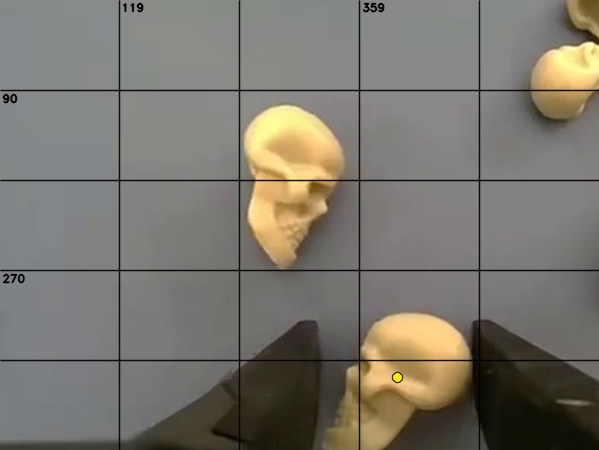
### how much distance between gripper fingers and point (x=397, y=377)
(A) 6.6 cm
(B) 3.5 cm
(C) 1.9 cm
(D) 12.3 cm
C

